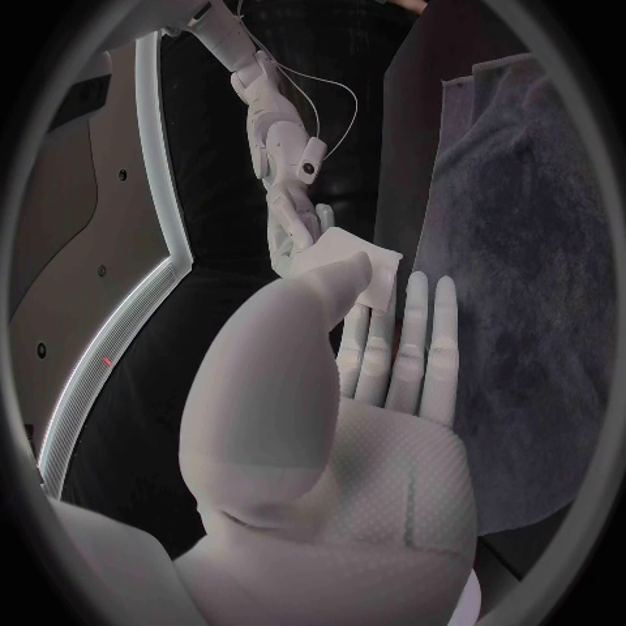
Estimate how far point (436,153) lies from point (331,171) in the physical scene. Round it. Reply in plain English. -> The distance from point (331,171) to point (436,153) is 90 cm.
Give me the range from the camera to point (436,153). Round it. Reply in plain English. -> Point (436,153) lies at roughly 18 cm from the camera.
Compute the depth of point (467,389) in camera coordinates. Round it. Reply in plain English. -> From the lens, point (467,389) is about 13 cm away.
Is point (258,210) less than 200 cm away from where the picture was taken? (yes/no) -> yes
